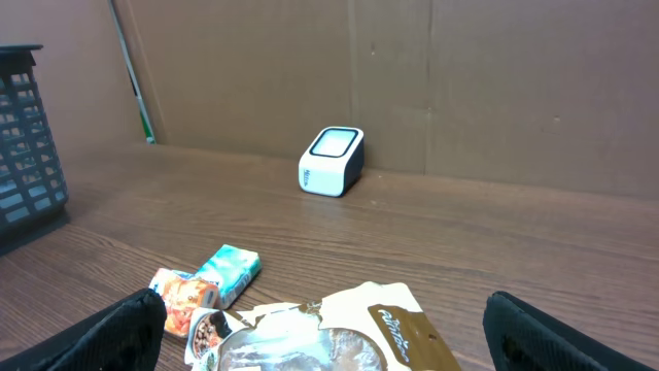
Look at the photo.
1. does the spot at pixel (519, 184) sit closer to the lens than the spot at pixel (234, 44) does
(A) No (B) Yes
B
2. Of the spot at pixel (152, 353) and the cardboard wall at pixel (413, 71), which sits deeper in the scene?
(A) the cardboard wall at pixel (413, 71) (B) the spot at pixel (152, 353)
A
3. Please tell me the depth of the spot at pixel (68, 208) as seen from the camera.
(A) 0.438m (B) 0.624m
B
